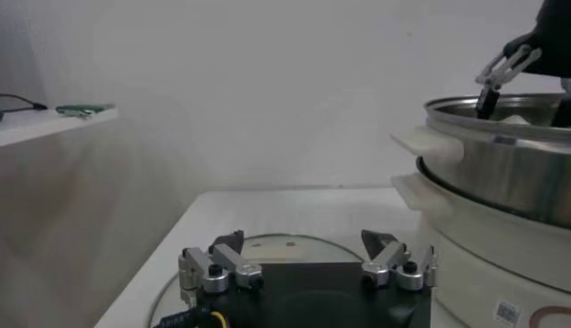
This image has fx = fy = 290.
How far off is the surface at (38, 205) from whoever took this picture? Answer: 72.2 cm.
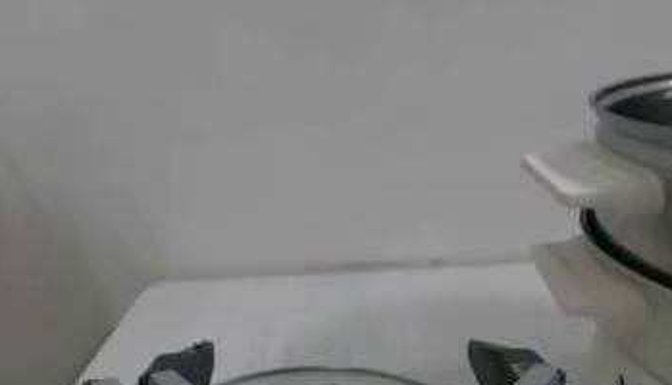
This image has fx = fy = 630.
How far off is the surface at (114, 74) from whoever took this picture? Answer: 65.7 cm.
